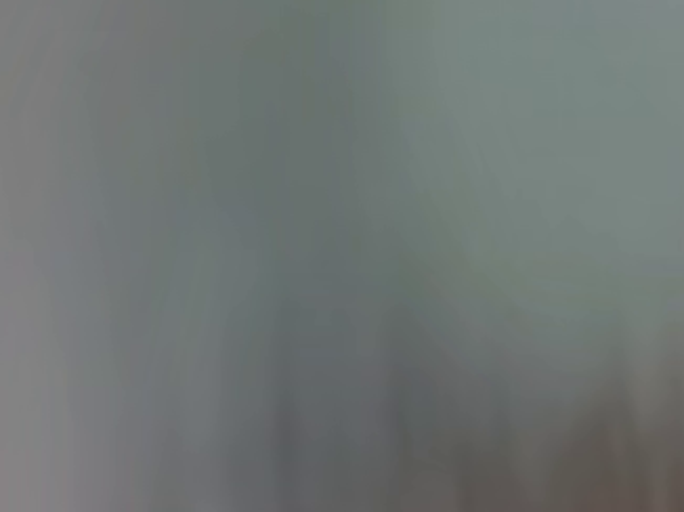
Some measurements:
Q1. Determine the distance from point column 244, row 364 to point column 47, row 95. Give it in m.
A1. 0.052 m

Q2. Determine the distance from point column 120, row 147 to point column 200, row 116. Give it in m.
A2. 0.016 m

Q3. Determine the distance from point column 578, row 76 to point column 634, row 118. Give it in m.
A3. 0.020 m

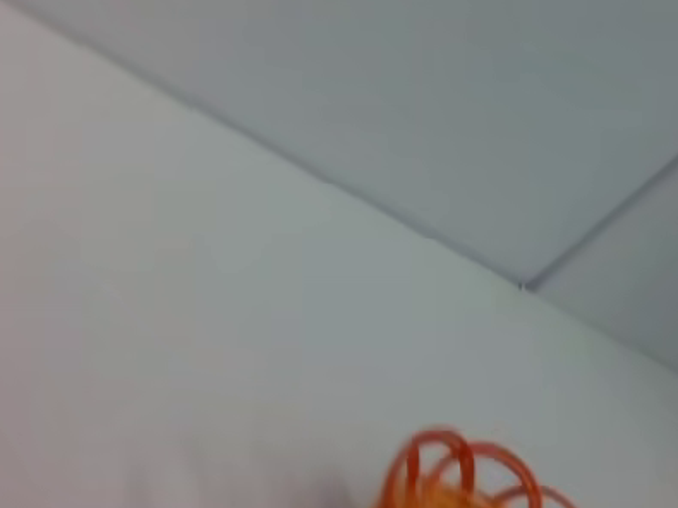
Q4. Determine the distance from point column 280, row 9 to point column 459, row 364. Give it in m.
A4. 0.171 m

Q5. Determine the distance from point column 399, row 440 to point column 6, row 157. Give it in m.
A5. 0.163 m

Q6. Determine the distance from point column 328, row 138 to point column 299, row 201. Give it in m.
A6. 0.043 m

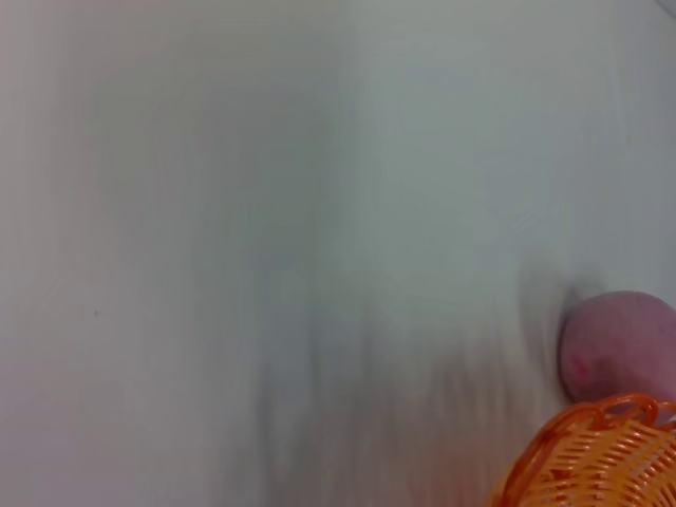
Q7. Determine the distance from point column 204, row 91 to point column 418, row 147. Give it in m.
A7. 0.100 m

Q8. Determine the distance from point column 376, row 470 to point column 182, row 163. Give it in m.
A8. 0.118 m

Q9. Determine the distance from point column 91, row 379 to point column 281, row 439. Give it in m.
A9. 0.060 m

